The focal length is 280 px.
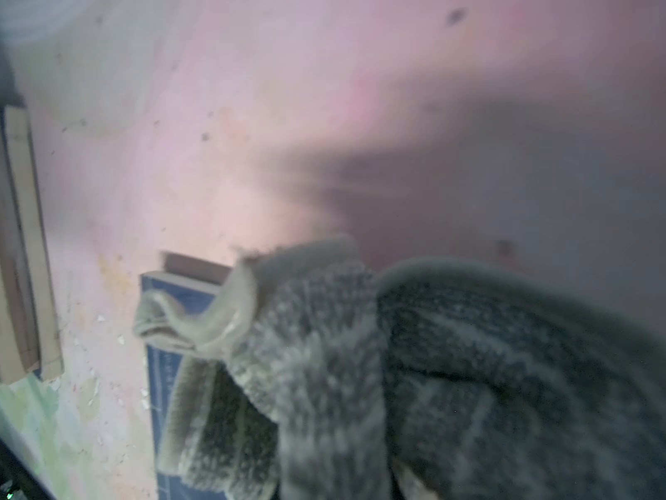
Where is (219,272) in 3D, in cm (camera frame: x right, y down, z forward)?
(-5.0, 0.9, 12.1)

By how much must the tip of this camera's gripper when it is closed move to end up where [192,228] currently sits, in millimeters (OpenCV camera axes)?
(-66, -61, 30)

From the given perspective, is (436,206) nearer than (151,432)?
Yes

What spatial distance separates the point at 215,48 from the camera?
4.04 inches

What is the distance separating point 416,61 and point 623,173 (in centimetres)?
5.4

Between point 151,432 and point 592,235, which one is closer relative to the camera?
point 592,235

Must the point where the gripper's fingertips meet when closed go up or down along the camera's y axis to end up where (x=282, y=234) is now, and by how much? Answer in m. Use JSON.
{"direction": "up", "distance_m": 0.057}

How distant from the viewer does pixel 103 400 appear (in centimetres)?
19.3

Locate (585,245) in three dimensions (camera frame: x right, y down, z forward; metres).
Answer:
(0.060, -0.001, 0.069)

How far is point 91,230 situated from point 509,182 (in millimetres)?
207

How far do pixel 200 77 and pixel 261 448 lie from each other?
0.120 meters

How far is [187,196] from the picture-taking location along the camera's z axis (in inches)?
4.79

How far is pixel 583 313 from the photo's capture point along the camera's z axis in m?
0.071

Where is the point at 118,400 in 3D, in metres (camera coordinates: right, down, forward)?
(-0.146, 0.095, 0.184)

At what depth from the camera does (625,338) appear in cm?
6.8

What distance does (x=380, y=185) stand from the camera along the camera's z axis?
0.284ft

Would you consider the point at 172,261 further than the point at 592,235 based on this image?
Yes

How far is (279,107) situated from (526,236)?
0.083 m

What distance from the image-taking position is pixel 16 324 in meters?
0.185

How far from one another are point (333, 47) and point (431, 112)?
0.035 metres

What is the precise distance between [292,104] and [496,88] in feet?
0.194

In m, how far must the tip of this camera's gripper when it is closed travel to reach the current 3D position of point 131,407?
0.165

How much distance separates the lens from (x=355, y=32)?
0.269 ft

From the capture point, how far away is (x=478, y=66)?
0.235 feet

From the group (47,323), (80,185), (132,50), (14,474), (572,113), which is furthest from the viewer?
(14,474)

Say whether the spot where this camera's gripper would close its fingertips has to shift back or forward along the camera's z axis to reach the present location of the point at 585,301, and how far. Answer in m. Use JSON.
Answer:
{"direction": "back", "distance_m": 0.023}

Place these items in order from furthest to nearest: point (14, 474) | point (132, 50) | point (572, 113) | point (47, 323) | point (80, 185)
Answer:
point (14, 474), point (47, 323), point (80, 185), point (132, 50), point (572, 113)
